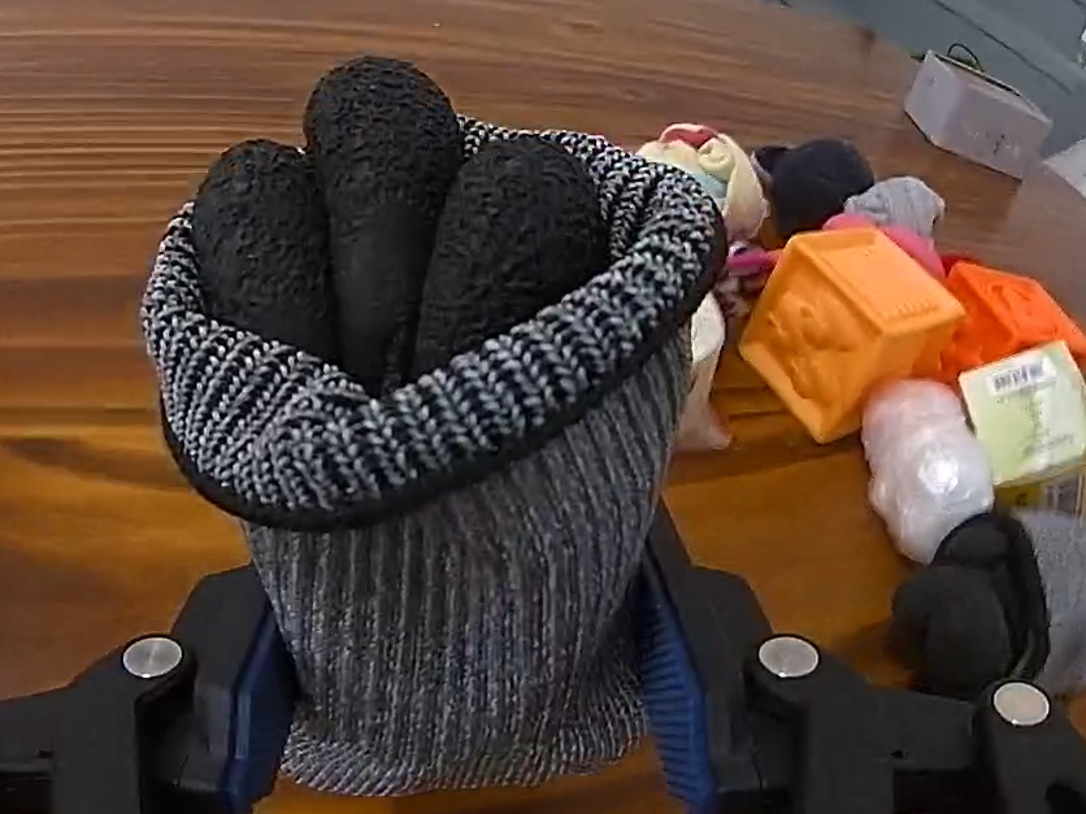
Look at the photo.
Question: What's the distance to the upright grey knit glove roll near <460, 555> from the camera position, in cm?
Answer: It's about 7.1 cm away.

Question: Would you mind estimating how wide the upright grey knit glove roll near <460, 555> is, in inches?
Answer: My estimate is 2.0 in.

